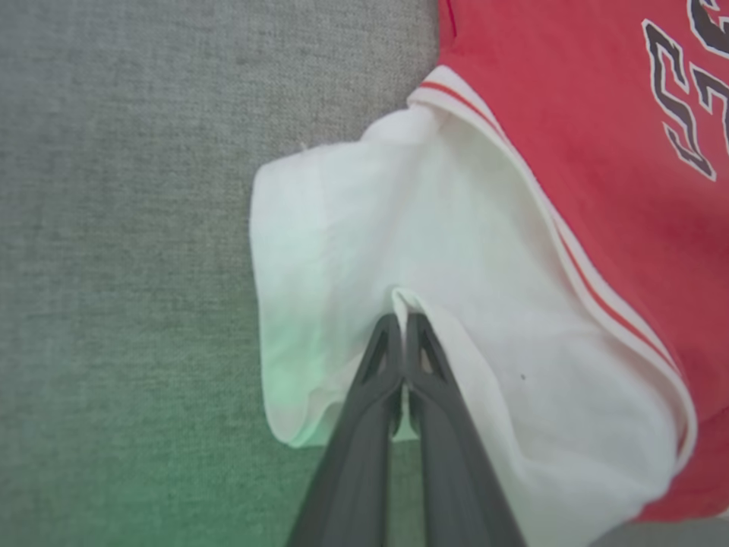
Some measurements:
Input: Let me know the depth of point (x=357, y=260). (in inches)
Output: Around 3.5 inches
Input: Tell me how far into the scene the pinched sleeve @ (x=380, y=213) sits, measured from the camera. (in inches)
Output: Around 3.5 inches
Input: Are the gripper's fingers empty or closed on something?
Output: They are closed on a fold of white fabric.
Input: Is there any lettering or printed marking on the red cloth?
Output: Yes, dark characters outlined in white.
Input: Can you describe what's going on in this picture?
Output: A dark two-fingered gripper is holding a fold of white fabric next to red fabric with dark, white-outlined lettering. The cloth is lying on a grey woven surface, which has a greenish tint toward the bottom left.
Input: I want to know how far point (x=189, y=456) is from the camera. (in inches)
Output: Around 3.6 inches
